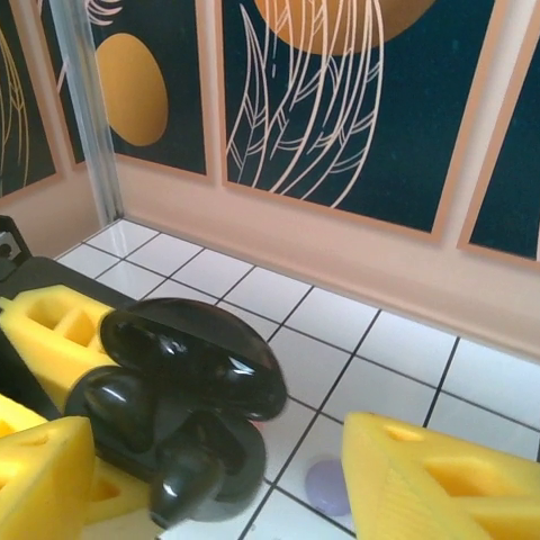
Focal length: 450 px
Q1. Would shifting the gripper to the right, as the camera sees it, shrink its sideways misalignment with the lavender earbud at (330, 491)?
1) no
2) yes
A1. 2) yes

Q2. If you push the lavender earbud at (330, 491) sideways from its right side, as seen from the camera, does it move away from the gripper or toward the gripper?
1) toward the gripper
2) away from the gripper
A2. 1) toward the gripper

